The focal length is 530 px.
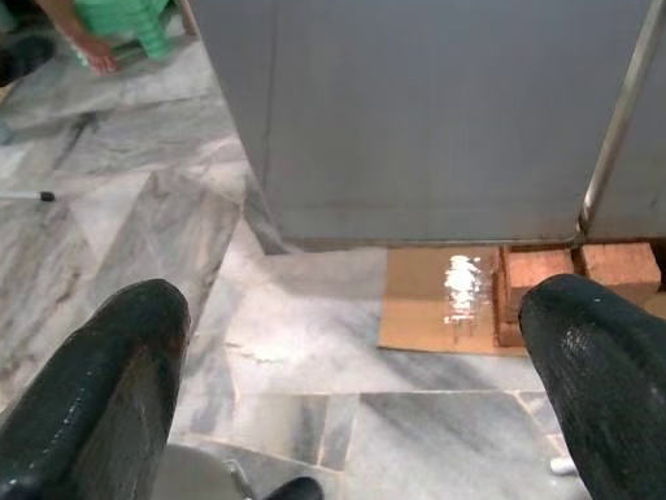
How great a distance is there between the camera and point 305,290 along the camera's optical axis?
1071 millimetres

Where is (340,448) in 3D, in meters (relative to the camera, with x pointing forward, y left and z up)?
(0.857, -0.013, -0.329)

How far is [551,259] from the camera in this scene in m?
0.81

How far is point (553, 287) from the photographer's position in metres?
0.09

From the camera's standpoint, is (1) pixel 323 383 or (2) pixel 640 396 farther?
(1) pixel 323 383

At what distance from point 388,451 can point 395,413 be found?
0.06 metres

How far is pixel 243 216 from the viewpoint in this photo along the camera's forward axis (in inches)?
49.16

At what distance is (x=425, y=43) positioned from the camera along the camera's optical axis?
0.59 m

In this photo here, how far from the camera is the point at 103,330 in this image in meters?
0.07

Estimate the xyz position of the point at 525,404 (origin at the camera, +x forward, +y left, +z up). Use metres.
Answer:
(0.843, -0.310, -0.250)

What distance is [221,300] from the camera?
3.613 ft

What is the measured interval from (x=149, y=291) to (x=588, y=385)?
0.238 ft

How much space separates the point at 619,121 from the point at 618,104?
23 millimetres

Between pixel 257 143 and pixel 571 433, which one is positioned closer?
pixel 571 433

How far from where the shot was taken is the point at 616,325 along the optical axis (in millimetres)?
76

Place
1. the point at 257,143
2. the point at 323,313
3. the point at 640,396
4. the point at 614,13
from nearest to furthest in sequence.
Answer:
the point at 640,396 < the point at 614,13 < the point at 257,143 < the point at 323,313

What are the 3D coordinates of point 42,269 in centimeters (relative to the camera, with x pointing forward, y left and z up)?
(128.8, 72.4, -4.9)

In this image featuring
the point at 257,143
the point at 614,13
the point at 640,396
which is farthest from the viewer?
the point at 257,143

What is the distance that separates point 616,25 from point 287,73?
0.36 m

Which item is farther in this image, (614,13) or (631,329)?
(614,13)

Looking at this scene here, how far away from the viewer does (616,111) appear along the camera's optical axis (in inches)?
24.12

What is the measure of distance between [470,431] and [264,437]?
0.35 meters

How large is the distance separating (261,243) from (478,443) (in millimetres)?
619
